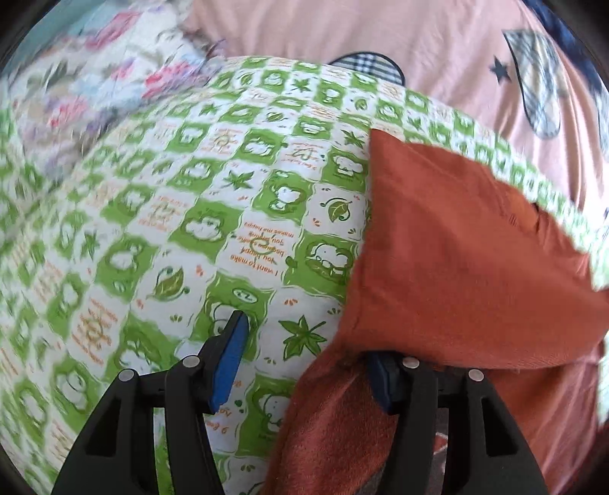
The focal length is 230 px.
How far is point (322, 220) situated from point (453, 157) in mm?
177

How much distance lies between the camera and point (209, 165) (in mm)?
180

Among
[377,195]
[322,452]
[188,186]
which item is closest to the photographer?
[322,452]

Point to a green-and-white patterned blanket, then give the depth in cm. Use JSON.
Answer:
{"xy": [190, 229], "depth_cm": 14.4}

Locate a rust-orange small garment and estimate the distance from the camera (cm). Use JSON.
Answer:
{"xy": [457, 248], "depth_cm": 12.3}

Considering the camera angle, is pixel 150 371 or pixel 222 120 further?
pixel 222 120

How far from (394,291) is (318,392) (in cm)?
5.8

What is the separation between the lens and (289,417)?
0.089 metres

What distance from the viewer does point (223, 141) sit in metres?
0.194

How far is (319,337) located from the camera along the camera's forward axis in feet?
0.391

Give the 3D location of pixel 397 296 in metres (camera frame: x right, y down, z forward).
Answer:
(0.046, 0.019, 0.103)

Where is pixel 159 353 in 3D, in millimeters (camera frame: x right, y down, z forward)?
(-72, 50, 98)

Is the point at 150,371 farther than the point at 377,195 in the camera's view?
No

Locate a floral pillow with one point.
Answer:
(95, 87)

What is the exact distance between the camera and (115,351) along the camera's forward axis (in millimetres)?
91

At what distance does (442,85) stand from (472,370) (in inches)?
14.84

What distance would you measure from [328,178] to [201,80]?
0.946 ft

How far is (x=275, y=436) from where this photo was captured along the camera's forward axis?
87 millimetres

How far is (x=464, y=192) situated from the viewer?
0.170 meters

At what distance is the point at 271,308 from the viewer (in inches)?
4.89
